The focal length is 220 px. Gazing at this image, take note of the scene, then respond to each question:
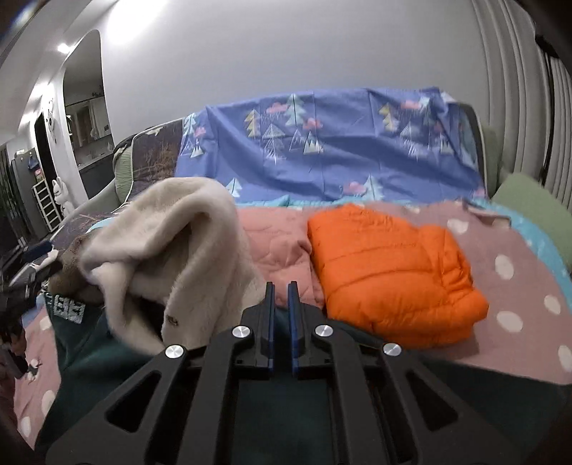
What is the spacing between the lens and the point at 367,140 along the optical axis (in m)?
0.786

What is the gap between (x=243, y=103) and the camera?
91.0 centimetres

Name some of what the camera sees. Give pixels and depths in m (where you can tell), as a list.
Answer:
- sofa (125, 172): 1.138 m
- arched doorway (86, 107)
- tree-print sheet (340, 150): 0.832 m

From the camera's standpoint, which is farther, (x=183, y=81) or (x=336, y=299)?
(x=183, y=81)

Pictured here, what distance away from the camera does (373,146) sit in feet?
2.583

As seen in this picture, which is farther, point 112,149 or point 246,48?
point 112,149

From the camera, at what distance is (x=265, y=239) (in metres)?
0.301

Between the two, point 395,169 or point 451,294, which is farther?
point 395,169

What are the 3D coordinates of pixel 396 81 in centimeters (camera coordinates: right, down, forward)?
(57.1, -76.6, 80.3)

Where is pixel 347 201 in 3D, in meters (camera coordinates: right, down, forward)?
(0.232, -0.112, 0.776)

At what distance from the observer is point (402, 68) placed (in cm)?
76.0

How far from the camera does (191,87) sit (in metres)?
1.017

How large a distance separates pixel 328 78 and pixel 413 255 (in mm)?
1009

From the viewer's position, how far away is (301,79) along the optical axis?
90.2 centimetres

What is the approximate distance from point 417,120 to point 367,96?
240 millimetres

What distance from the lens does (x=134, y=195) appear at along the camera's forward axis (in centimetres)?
112.7

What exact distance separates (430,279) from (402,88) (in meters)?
1.072

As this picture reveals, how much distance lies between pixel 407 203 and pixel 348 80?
682 mm
